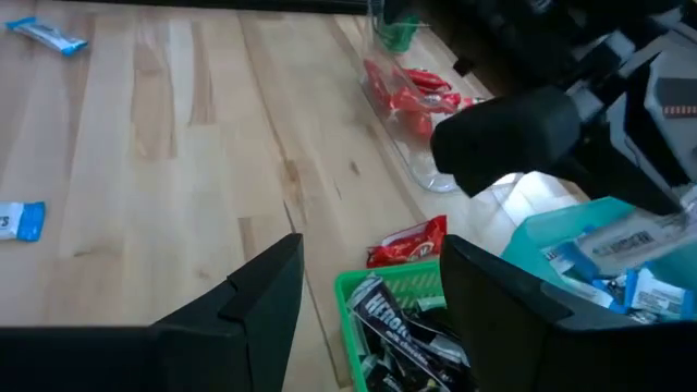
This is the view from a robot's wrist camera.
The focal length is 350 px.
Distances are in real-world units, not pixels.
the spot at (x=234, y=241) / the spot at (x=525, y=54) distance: 0.246 metres
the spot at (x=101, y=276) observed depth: 0.257 metres
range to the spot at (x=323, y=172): 0.368 metres
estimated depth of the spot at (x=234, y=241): 0.296 metres
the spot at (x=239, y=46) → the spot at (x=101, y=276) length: 0.359 metres
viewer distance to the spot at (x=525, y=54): 0.193 metres
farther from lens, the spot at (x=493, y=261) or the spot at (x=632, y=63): The spot at (x=632, y=63)
